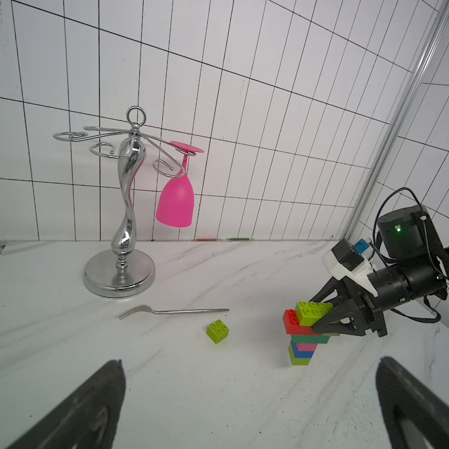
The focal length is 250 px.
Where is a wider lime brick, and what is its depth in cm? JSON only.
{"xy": [310, 311], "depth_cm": 40.6}
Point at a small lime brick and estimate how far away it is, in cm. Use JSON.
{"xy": [217, 331], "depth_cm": 48.6}
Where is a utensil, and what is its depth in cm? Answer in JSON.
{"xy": [143, 307], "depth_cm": 50.4}
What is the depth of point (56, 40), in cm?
49.0
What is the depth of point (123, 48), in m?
0.533
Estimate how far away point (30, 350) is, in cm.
38.9
